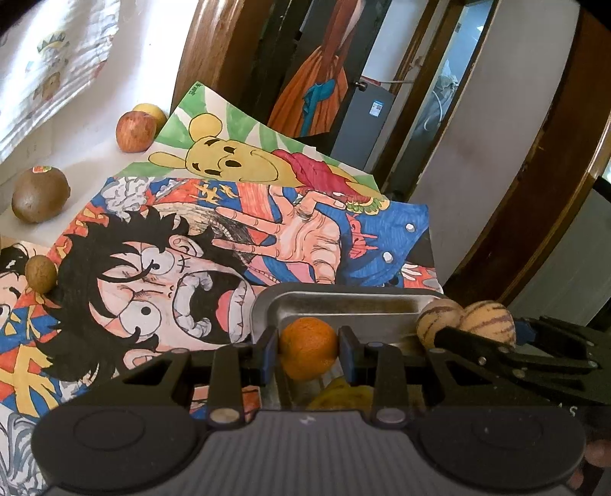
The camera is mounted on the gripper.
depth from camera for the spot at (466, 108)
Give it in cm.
109.5 centimeters
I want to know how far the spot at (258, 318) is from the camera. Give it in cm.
18.4 centimeters
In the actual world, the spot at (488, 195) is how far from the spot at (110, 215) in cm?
114.1 centimeters
